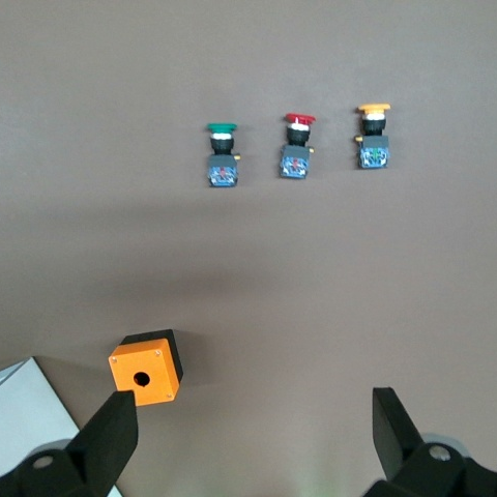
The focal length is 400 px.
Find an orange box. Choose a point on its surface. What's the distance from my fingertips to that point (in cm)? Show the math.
Where the fingertips would meet: at (254, 396), depth ≈ 16.4 cm
Orange box: at (147, 366), depth ≈ 52.5 cm
Forward = object depth - fingertip depth = 52.5 - 16.4 = 36.1 cm
Right of the fingertips ≈ -16.5 cm
Down from the fingertips ≈ 9.3 cm
Straight-line distance = sqrt(forward^2 + right^2 + down^2) = sqrt(36.1^2 + (-16.5)^2 + 9.3^2) = 40.8 cm
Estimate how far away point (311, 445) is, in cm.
63.4
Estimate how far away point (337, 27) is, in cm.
48.8
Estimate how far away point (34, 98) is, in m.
0.50
